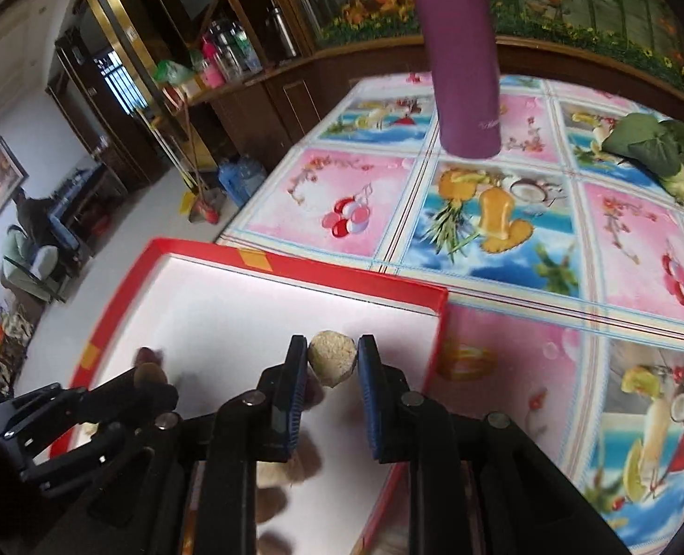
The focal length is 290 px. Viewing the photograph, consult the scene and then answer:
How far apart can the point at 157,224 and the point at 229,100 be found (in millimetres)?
1470

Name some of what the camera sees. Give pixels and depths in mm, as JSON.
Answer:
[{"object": "pale chunk", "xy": [332, 356], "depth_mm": 114}]

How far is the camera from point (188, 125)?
1.36 m

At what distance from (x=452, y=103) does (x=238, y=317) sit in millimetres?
237

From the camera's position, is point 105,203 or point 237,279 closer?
point 237,279

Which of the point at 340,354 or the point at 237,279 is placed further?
the point at 237,279

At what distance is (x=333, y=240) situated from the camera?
215 millimetres

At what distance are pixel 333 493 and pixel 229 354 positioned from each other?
0.10 metres

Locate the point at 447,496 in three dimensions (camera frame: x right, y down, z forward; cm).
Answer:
(2.2, 4.5, 4.3)

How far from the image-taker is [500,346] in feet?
0.44

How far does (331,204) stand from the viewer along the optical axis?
23.8cm

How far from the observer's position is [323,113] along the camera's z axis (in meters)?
1.19

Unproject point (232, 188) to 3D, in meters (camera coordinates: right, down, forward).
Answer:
(-0.598, -0.493, 1.444)

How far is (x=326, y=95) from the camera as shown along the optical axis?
111.5 cm

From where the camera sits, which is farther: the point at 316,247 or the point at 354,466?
the point at 316,247

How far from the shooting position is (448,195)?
20.8cm

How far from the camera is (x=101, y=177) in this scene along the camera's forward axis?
7.478 ft

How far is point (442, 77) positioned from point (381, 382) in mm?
228
